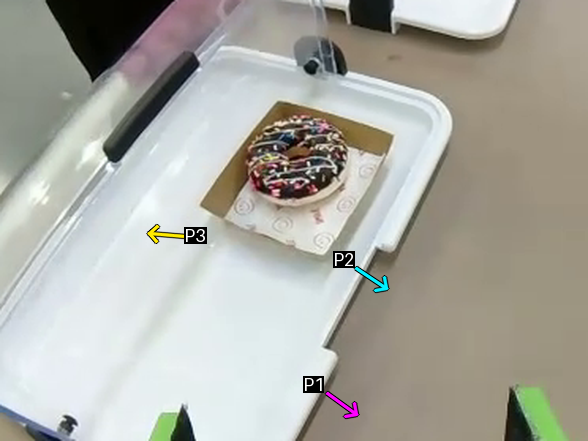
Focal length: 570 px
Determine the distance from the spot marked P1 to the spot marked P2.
Estimated: 11.1 cm.

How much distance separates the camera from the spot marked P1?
I'd say 42.1 cm.

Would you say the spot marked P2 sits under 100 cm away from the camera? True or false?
true

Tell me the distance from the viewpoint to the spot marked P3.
The camera is 53.9 cm from the spot marked P3.

